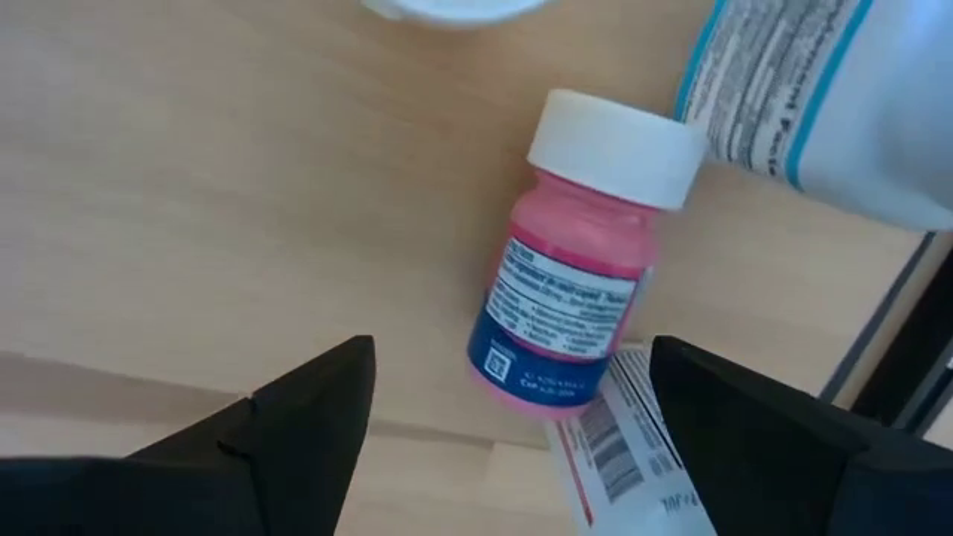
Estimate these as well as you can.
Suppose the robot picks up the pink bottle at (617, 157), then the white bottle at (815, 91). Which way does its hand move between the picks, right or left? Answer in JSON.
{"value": "right"}

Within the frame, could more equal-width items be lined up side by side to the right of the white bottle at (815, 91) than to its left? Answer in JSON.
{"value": "no"}

